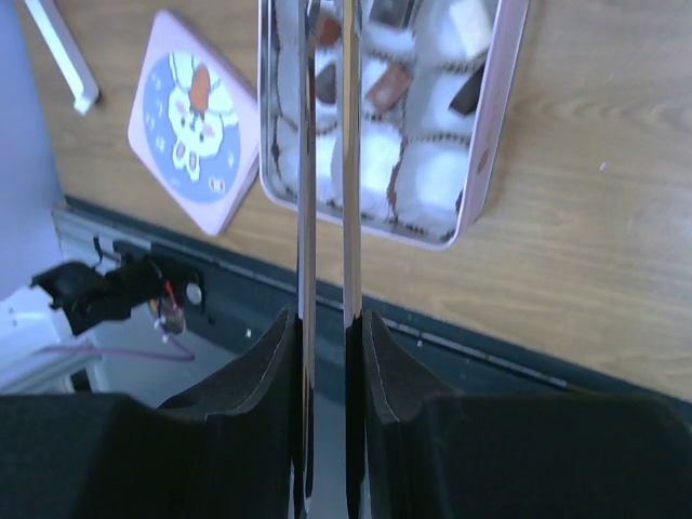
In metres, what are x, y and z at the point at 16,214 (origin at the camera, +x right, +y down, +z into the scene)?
(-0.560, -0.079, 0.706)

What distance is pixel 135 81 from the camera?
507 millimetres

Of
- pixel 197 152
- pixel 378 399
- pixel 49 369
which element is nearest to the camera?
pixel 378 399

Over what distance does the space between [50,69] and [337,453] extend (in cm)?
66.9

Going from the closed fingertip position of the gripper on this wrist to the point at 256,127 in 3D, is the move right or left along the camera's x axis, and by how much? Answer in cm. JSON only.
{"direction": "left", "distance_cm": 8.4}

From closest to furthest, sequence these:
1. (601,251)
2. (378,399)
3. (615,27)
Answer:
(378,399) < (615,27) < (601,251)

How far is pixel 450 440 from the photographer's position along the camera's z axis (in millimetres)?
35

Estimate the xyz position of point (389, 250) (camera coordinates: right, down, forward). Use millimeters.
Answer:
(38, -11, 395)

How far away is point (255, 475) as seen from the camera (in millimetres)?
75

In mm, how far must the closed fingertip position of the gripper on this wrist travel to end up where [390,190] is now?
212

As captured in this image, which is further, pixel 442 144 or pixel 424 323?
pixel 424 323

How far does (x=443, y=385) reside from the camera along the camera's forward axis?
0.267 feet

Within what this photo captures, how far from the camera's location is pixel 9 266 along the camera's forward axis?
714 mm

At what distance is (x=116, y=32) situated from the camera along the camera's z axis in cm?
49.6

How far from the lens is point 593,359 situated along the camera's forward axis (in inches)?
12.93

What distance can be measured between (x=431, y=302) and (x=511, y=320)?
0.234 ft

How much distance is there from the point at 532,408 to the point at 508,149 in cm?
31.0

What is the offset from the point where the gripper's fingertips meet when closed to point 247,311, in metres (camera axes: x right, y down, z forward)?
(-0.124, 0.044, 0.394)

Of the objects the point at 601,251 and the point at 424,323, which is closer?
the point at 601,251

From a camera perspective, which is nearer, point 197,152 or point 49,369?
point 197,152

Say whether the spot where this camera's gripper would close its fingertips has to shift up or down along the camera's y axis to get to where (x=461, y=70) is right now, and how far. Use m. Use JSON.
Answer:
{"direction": "up", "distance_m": 0.151}

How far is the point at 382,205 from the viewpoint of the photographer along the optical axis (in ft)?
1.146

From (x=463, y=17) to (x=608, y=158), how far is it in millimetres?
133

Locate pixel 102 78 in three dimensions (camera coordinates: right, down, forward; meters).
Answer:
(-0.319, -0.237, 0.542)

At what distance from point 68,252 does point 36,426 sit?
0.886 meters

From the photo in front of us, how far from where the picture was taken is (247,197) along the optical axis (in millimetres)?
472

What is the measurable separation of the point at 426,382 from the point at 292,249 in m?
0.390
